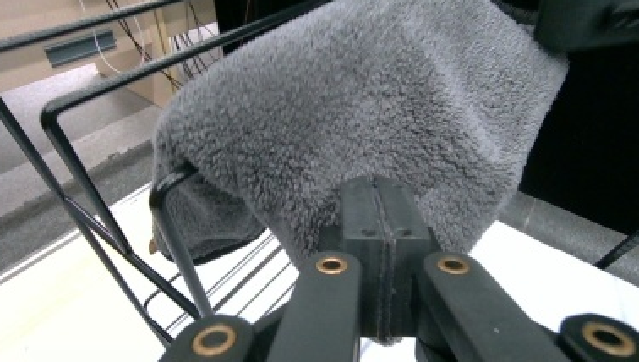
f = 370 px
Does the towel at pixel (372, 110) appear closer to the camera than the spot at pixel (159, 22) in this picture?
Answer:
Yep.
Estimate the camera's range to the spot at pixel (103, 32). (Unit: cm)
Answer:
123.6 centimeters.
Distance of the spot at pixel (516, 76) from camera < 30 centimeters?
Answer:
Yep.
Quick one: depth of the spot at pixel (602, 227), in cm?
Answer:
114.0 centimeters.
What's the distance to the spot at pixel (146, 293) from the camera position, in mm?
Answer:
349 millimeters.
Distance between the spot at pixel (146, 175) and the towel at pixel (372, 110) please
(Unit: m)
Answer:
1.381 meters.
